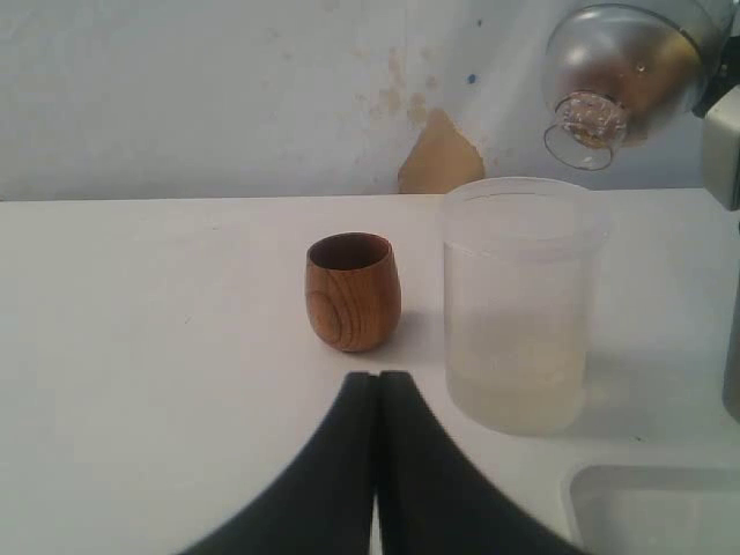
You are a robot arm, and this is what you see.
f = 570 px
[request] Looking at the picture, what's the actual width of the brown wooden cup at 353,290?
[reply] 2.8 inches
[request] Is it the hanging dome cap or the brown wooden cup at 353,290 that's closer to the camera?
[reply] The hanging dome cap
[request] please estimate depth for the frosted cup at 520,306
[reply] 12.5 inches
